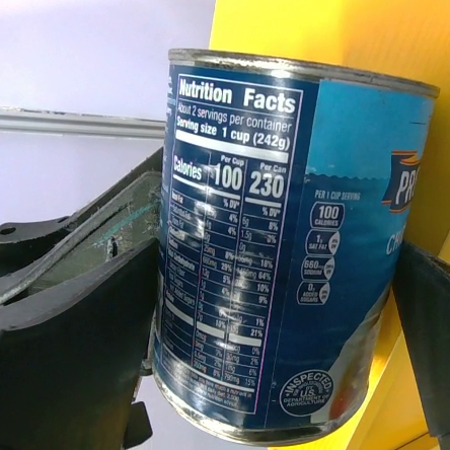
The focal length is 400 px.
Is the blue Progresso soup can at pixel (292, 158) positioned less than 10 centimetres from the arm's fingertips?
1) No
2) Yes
2)
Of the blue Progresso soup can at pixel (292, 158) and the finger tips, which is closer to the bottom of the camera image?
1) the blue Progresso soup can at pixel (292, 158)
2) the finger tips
2)
